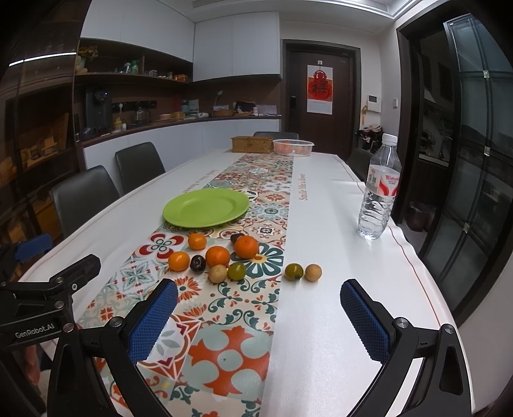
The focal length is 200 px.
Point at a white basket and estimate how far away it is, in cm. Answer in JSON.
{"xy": [292, 147], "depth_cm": 109.4}
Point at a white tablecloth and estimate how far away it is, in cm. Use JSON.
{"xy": [324, 225], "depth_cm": 43.2}
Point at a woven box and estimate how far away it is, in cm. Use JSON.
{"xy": [252, 144], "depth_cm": 117.1}
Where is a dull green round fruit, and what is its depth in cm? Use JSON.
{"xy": [236, 271], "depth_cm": 27.8}
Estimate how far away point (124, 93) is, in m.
1.193
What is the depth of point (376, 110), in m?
1.825
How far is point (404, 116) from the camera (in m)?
1.322
